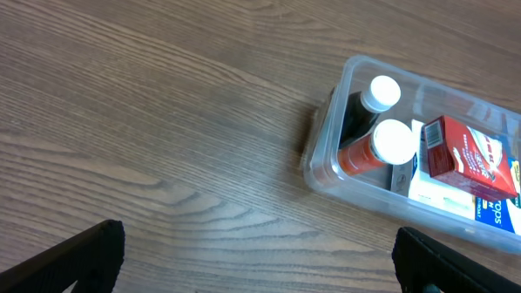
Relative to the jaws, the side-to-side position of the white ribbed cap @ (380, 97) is 10.8cm to the right.
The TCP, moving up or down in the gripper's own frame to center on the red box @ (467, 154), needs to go 7.8cm down.
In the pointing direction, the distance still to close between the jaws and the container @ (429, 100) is 22.1cm.
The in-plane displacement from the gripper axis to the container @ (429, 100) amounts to 18.7cm to the right and 2.7cm down.
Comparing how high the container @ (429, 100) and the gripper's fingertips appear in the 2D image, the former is higher.
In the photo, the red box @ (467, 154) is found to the right of the gripper.
